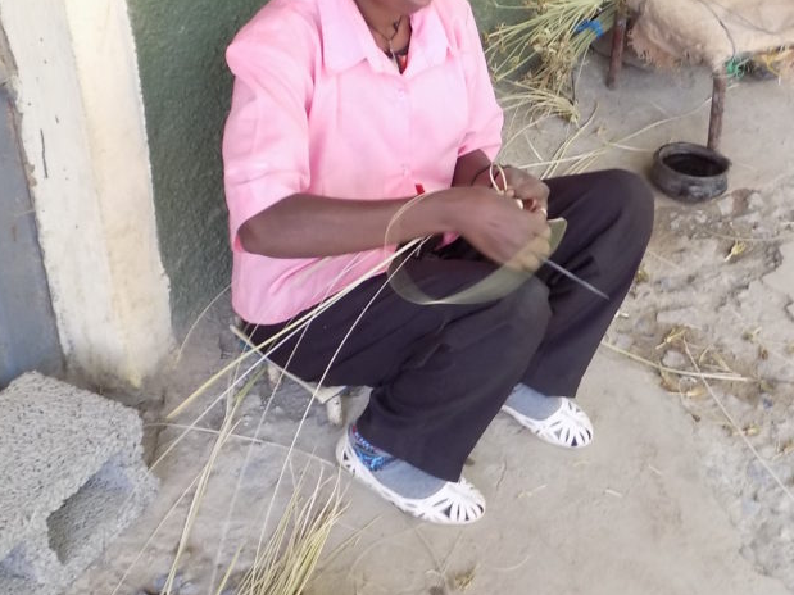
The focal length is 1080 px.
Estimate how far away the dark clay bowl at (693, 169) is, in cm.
327.9
